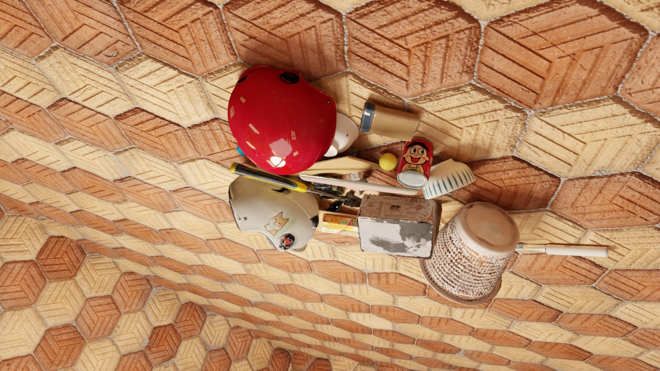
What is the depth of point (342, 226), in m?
1.374
